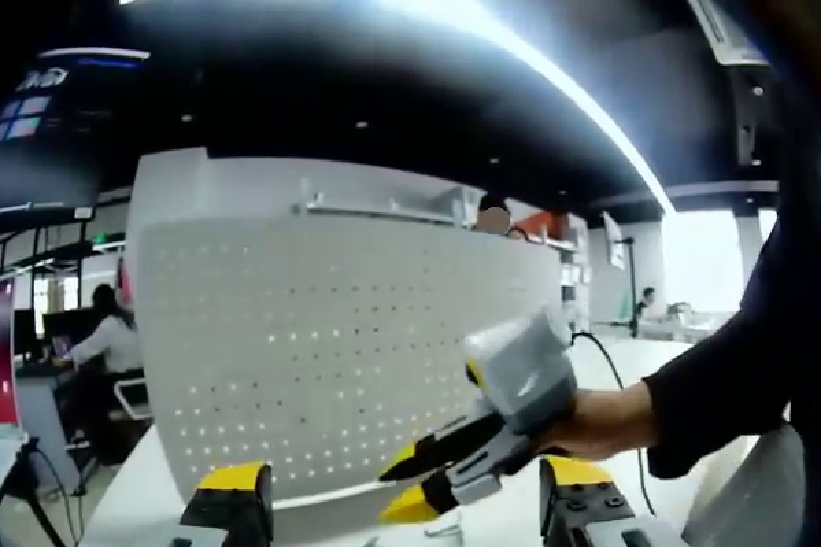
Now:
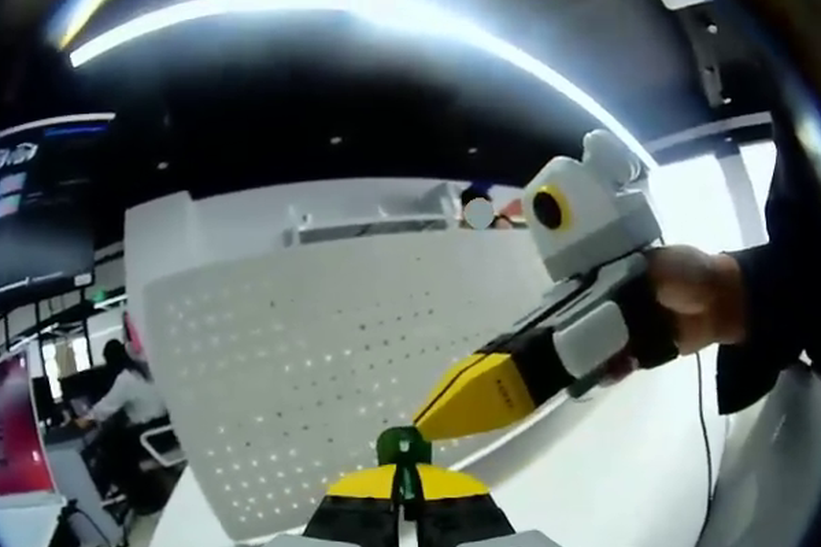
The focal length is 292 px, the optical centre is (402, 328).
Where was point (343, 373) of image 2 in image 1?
[327, 353]
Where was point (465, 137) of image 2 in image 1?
[490, 147]
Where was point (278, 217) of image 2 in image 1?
[290, 190]
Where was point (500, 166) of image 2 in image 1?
[520, 182]
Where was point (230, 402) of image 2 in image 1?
[207, 363]
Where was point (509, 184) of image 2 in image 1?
[526, 201]
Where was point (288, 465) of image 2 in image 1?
[255, 438]
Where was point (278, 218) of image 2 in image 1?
[290, 191]
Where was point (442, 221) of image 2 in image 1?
[451, 224]
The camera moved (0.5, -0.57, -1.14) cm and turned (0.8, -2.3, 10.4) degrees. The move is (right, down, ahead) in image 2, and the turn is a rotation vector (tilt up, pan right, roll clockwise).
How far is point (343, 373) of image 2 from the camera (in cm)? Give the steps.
Match in image 1: (327, 353)
Lens distortion: small
With the camera's turn undone = (327, 353) rotated by (-0.8, 2.3, -10.4) degrees = (345, 369)
Parallax in y = 369 − 373 = -4 px, too small to triangulate
Depth ≈ 35.3 cm
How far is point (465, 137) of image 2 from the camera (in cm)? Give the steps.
Match in image 1: (490, 147)
Lens distortion: too large to triangulate
Depth ≈ 259.8 cm
